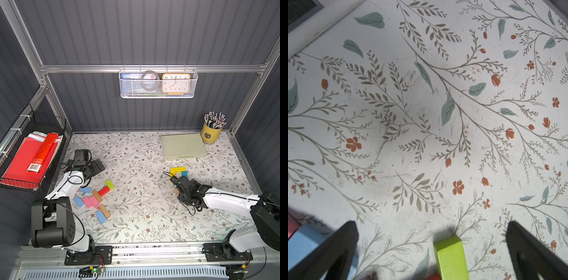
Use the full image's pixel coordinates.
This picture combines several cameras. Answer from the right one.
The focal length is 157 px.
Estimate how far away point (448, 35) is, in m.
0.21
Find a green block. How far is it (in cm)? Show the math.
Location: (449, 259)
Edge pixels: (436, 262), (465, 256)
Size in the image = √((465 − 436)² + (262 − 256)²) = 30 px
Physical size ≈ 3.2 cm
Distance from the camera = focal length × physical size ÷ size in the image = 157 × 3.2 ÷ 30 = 16.7 cm
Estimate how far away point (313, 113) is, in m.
0.15
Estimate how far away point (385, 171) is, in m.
0.17
